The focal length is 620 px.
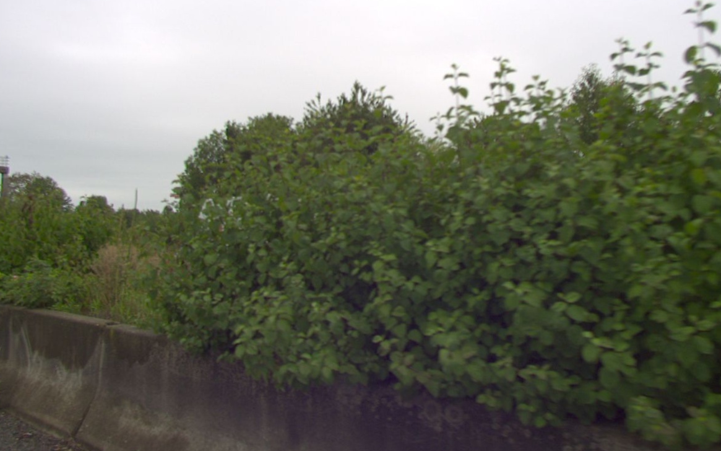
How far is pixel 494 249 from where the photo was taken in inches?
93.7

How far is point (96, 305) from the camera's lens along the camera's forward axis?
5703 mm

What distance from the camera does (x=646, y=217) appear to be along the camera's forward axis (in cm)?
220

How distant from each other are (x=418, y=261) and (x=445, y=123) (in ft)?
2.43

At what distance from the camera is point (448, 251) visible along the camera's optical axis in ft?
8.45

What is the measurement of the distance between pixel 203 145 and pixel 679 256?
53606mm

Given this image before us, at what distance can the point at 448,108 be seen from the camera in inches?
126

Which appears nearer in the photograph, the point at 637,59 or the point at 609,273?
the point at 609,273

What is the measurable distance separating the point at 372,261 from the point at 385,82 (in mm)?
896

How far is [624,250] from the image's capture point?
206 centimetres

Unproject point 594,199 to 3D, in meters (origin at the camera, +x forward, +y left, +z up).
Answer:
(2.21, -0.84, 0.09)

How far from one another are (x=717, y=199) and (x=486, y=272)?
3.75 ft

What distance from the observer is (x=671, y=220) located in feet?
6.42

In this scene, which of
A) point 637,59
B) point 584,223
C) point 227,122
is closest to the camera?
point 584,223

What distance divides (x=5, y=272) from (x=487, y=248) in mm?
5764

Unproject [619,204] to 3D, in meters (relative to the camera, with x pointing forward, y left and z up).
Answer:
(2.11, -0.89, 0.07)

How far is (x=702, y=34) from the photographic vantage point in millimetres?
2077

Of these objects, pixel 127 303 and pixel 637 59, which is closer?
pixel 637 59

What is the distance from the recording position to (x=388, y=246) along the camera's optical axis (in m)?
2.57

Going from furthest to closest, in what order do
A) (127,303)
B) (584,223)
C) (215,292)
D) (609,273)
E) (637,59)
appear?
(215,292) > (127,303) > (637,59) > (584,223) > (609,273)

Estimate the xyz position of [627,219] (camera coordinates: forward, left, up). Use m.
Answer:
(2.17, -0.94, 0.02)

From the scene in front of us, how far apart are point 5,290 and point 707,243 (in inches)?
239

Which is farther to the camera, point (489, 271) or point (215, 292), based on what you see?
point (215, 292)
